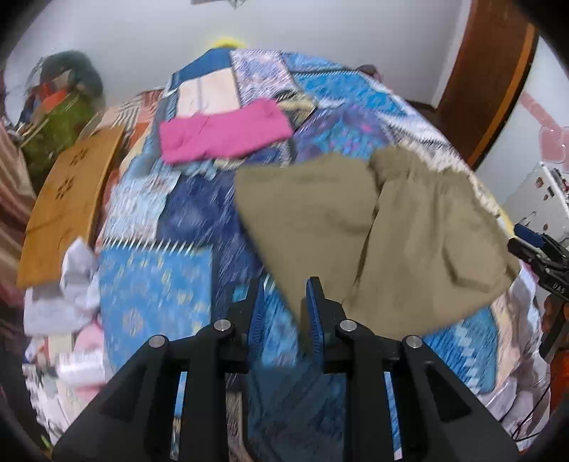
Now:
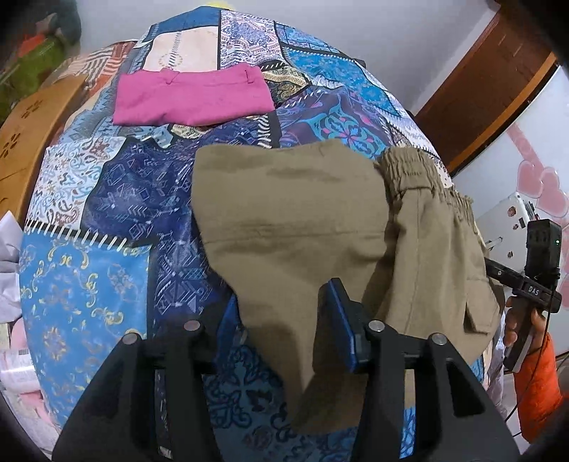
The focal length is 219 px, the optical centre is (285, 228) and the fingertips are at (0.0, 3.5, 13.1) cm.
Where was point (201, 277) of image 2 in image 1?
[249, 261]
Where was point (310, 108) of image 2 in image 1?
[318, 128]
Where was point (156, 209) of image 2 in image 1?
[214, 221]
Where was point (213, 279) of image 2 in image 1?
[256, 260]
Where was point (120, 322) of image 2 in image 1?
[190, 300]
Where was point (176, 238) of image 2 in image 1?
[230, 238]
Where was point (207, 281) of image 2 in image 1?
[253, 262]
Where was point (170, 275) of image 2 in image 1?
[227, 263]
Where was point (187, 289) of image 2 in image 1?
[240, 270]
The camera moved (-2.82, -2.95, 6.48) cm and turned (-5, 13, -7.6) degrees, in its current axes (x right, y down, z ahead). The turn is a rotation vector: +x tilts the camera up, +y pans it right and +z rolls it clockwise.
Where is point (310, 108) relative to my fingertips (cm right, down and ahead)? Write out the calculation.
Match in image 1: (318, 128)
Lens distortion: significant, but it mostly cancels in the depth
Without the rotation = (318, 128) rotated by (5, -13, 7.6) degrees = (283, 108)
Disparity in x = 283 - 310 = -27 px
Pixels from centre = 283 - 285 = -2 px
Depth = (focal length * move right - pixels from centre * move ahead) / disparity = (219 * (-2.82) - (-2) * 6.48) / (-27) = (-617.58 - (-12.96)) / (-27) = -604.62 / (-27) = 22.4 cm
Right of the camera ~ 2.9 cm
Down from the camera ~ -13.9 cm
From the fingertips = (right, down, depth) - fingertips = (2.9, -13.9, 22.4) - (0.0, 3.5, 13.1) = (2.9, -17.4, 9.3) cm
If I closed now, would that point be between the fingertips? no
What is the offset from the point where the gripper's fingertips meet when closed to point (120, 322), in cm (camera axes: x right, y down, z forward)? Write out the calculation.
Match in image 1: (190, 300)
Lens distortion: too large to triangulate
Depth ~ 12.0 cm
Right of the camera ~ -12.6 cm
Down from the camera ~ 7.2 cm
From the fingertips = (right, down, depth) - fingertips = (-12.6, 7.2, 12.0) - (0.0, 3.5, 13.1) = (-12.6, 3.7, -1.1) cm
If I closed now, would that point be between the fingertips? no
